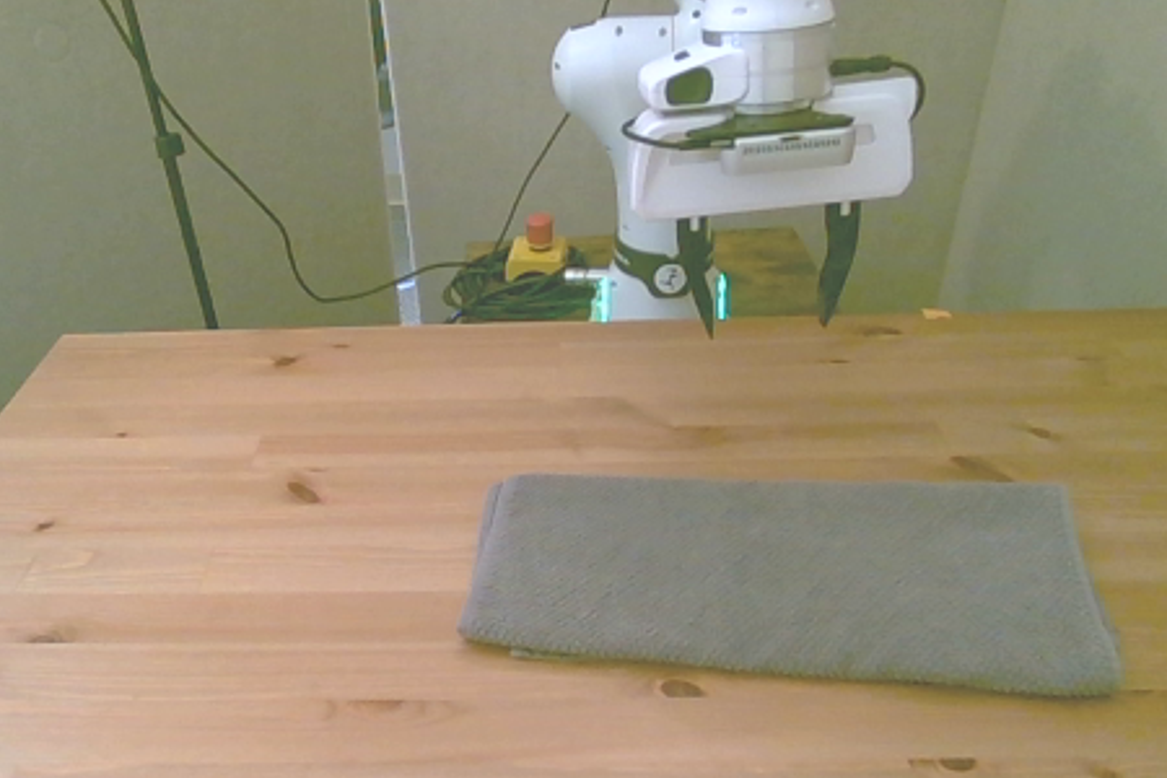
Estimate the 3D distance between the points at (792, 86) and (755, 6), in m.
0.056
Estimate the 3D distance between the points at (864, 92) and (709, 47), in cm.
11.3
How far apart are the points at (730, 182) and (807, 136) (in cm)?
6.0
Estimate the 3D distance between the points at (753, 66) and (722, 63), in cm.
2.0
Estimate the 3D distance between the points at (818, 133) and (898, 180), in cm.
6.8
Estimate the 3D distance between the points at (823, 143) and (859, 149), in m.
0.025
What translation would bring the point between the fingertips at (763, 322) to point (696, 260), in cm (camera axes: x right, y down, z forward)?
-5.8, -4.3, -3.5
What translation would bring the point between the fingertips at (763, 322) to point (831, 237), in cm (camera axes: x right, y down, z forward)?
3.8, -5.9, -4.3
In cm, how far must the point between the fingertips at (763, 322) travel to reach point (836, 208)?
10.2
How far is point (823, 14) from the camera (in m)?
0.650
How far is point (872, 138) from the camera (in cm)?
70.4
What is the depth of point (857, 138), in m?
0.704
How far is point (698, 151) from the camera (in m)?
0.708
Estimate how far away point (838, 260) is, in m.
0.750
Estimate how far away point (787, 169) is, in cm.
71.1
